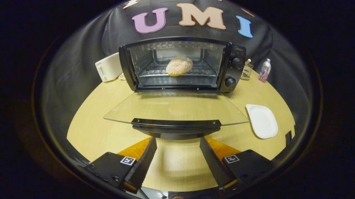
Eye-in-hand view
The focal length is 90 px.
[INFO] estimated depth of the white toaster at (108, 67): 31.7 centimeters
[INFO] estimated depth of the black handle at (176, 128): 12.4 centimeters
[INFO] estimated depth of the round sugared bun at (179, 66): 19.6 centimeters
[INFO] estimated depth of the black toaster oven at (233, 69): 19.6 centimeters
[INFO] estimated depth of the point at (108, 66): 31.6 centimeters
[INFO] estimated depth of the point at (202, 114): 22.5 centimeters
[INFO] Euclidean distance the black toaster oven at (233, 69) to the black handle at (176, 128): 21.9 centimeters
